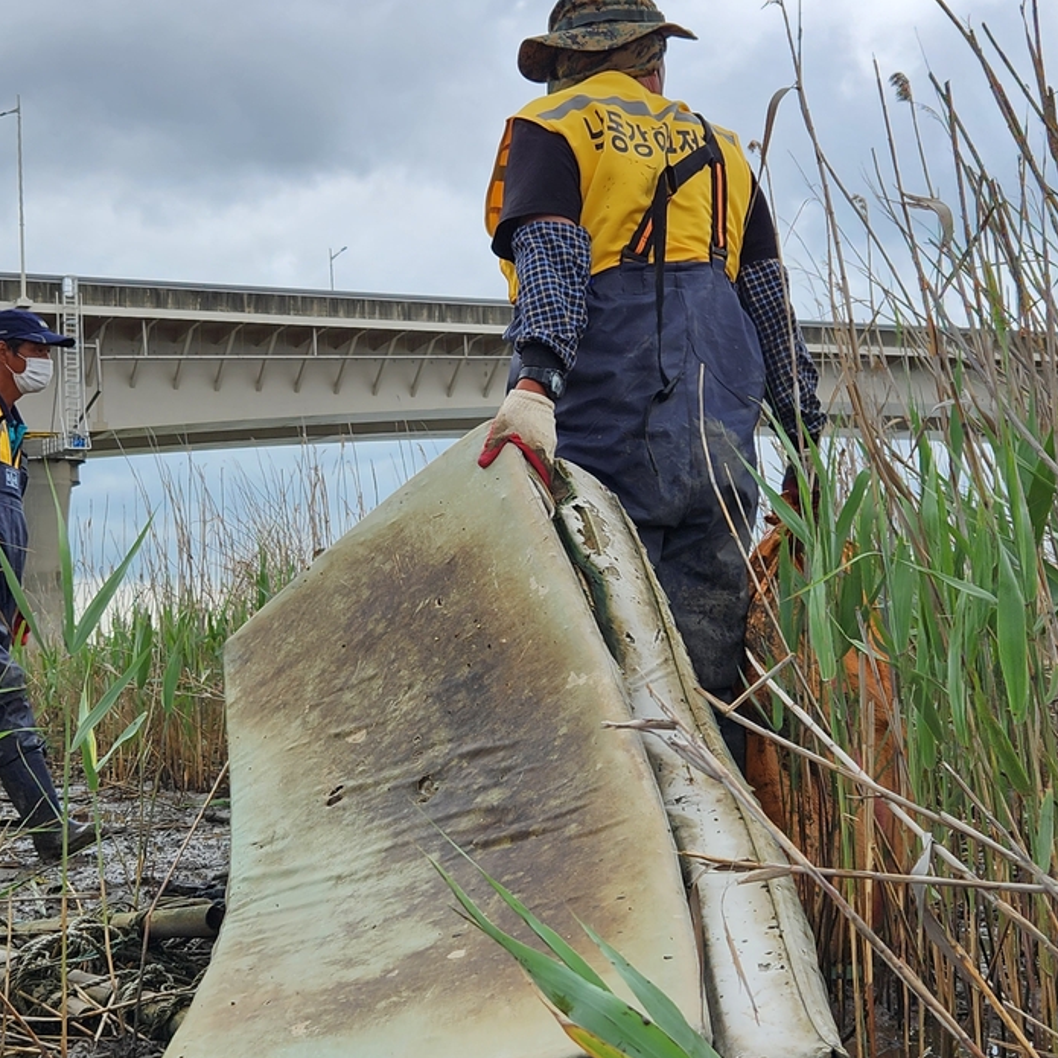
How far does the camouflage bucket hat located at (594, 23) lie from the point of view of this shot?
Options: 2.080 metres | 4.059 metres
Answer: 4.059 metres
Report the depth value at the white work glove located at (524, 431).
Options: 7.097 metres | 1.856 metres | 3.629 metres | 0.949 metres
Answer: 3.629 metres
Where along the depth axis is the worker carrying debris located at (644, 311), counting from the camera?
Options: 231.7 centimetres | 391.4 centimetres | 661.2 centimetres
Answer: 391.4 centimetres
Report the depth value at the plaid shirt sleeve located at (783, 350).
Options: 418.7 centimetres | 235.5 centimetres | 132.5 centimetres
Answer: 418.7 centimetres
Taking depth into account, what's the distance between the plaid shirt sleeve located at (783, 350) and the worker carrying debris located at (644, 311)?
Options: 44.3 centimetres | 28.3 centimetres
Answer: 44.3 centimetres
